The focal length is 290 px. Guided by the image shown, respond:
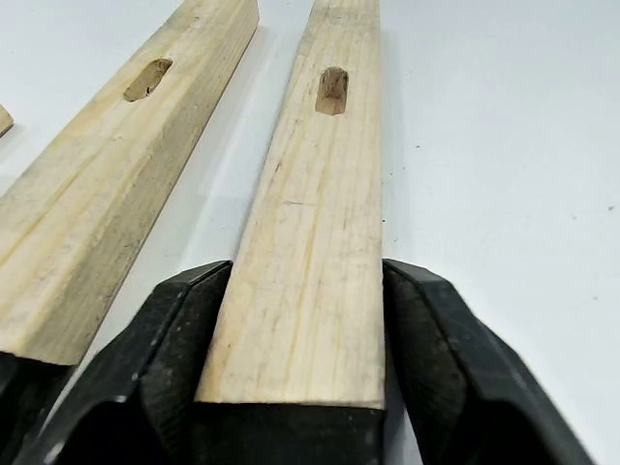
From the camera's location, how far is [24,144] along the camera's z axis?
0.128 metres

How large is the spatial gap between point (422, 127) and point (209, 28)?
4.44 inches

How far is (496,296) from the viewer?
3.59 inches

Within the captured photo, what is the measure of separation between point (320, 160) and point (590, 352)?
3.83 inches

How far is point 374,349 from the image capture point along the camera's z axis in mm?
66

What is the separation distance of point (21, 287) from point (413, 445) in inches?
4.08

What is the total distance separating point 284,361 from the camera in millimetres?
65

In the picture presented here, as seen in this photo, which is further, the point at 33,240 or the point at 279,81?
the point at 279,81

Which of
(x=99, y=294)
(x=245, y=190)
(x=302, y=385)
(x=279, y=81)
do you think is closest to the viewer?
(x=302, y=385)

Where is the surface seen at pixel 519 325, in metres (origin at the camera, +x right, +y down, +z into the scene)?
(0.062, 0.022, 0.087)

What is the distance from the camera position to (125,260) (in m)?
0.094

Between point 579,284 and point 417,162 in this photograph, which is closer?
point 579,284

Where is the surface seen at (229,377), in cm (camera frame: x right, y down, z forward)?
(-1.7, 2.8, 6.4)

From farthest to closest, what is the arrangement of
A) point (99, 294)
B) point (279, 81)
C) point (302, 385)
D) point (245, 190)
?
point (279, 81) > point (245, 190) > point (99, 294) > point (302, 385)

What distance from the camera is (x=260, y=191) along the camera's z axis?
0.300ft

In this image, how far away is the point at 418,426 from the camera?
0.069m

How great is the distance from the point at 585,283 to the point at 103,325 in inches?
5.85

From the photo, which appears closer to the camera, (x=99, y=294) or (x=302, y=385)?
(x=302, y=385)

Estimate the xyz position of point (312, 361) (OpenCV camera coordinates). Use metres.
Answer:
(0.001, 0.025, 0.064)

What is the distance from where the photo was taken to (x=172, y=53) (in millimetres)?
125

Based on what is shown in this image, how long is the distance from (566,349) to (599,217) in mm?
58

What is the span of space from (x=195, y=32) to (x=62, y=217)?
0.367 feet

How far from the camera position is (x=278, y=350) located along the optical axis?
66mm
